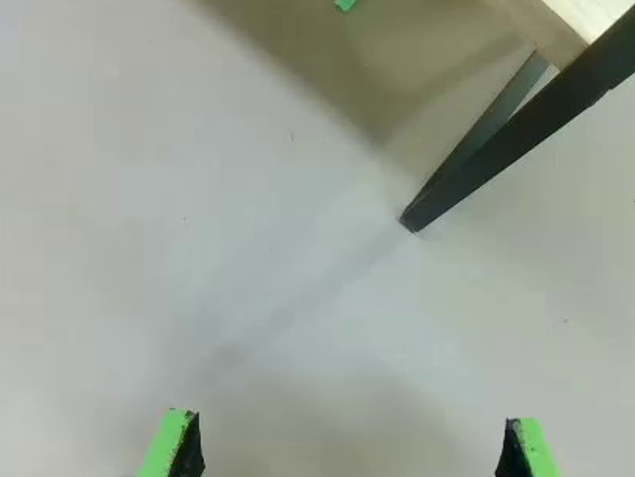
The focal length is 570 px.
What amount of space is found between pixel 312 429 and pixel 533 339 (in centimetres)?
10.4

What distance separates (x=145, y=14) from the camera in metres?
0.27

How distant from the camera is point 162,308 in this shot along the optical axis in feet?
0.79

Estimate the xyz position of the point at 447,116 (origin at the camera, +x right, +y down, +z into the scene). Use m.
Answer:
(0.061, -0.057, 0.260)

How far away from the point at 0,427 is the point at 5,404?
0.01 meters

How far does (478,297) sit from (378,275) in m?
0.04

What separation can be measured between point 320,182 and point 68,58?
0.15m

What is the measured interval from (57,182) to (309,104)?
0.13 meters

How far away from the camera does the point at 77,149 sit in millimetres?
257

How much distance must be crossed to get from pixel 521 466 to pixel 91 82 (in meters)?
0.25

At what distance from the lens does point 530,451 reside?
11.9cm

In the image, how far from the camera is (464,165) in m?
0.20

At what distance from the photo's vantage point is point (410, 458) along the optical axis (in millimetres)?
229

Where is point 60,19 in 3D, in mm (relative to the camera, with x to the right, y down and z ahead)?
(-137, -118, 272)

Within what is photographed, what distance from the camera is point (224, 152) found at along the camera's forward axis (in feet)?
0.84

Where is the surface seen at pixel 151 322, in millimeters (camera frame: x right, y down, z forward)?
(-72, 36, 241)

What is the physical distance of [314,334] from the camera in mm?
240

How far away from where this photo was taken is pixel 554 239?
24.8 centimetres
